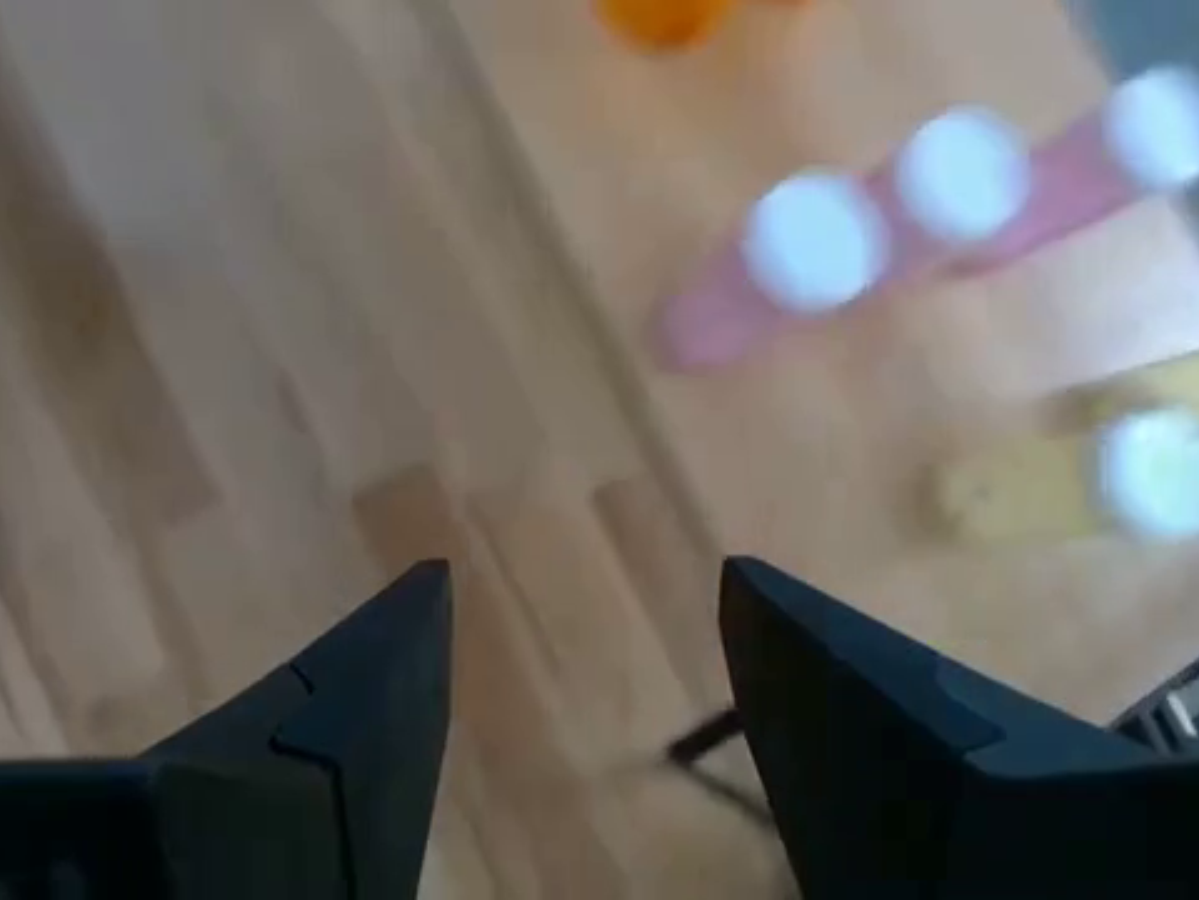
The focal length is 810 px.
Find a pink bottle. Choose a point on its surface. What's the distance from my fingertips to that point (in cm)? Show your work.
Where the fingertips would meet: at (602, 593), depth: about 10.9 cm
Pink bottle: at (843, 236), depth: about 15.7 cm
Ahead = object depth - fingertip depth = 15.7 - 10.9 = 4.8 cm
Right of the fingertips: about 5.2 cm
Down from the fingertips: about -6.1 cm
Distance = sqrt(ahead^2 + right^2 + down^2) = sqrt(4.8^2 + 5.2^2 + (-6.1)^2) = 9.3 cm
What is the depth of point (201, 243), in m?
0.334
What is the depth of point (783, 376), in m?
0.218
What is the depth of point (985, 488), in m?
0.224
